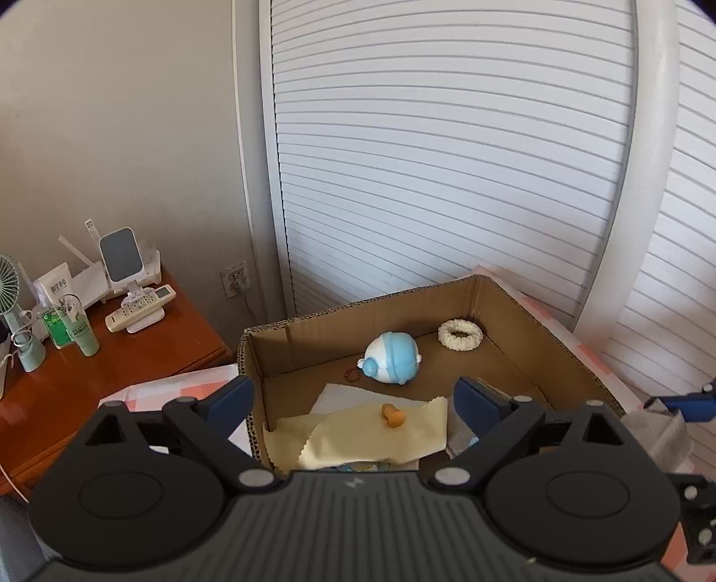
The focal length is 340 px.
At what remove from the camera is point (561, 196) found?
1.118ft

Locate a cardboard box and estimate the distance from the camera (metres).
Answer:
[555, 344], 0.244 metres

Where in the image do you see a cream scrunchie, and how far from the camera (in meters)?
[460,334], 0.342 meters

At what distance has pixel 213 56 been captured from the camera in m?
0.552

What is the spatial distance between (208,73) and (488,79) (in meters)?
0.595

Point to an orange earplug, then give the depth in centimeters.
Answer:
(392, 415), 23.2 centimeters

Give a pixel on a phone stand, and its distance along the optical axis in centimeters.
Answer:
(121,262), 43.2 centimeters

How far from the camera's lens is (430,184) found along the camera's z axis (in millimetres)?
482

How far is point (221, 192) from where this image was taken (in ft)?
2.436

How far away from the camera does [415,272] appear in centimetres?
58.4

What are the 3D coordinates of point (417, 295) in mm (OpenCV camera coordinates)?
(60, -4, 312)

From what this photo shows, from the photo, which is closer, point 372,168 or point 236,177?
point 372,168

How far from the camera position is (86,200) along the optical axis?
0.505 metres

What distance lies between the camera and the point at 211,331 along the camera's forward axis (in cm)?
46.0

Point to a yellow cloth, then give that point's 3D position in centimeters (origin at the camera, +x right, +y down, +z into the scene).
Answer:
[358,434], at (0.3, 9.0, 20.9)

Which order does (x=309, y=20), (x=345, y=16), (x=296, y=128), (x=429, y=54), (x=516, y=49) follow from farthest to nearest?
(x=296, y=128)
(x=309, y=20)
(x=345, y=16)
(x=429, y=54)
(x=516, y=49)

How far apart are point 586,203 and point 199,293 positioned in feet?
2.826

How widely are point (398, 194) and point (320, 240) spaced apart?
269 millimetres

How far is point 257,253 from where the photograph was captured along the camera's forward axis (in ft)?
2.910

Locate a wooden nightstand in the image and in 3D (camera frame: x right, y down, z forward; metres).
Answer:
[134, 358], at (-0.318, 0.086, 0.403)

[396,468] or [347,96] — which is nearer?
[396,468]

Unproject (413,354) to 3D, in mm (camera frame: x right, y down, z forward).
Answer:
(49, 45, 272)

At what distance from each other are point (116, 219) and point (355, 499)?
768 mm
